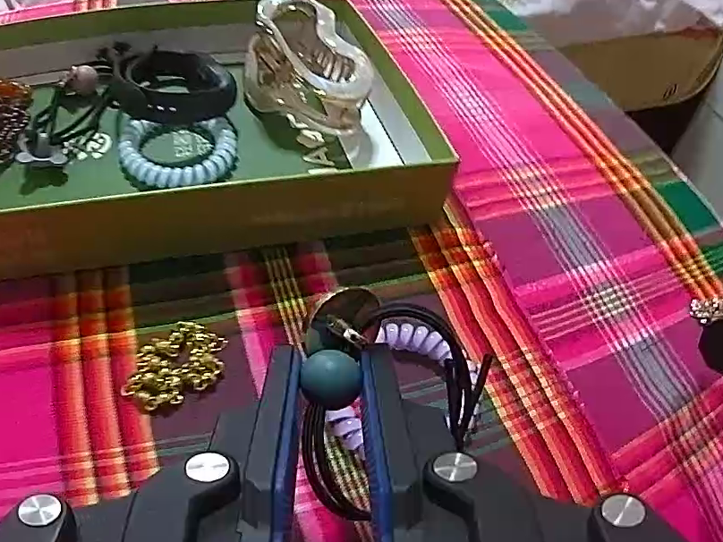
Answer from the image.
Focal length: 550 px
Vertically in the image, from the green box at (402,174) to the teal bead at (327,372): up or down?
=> down
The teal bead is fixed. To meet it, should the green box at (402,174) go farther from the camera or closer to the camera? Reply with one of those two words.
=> closer
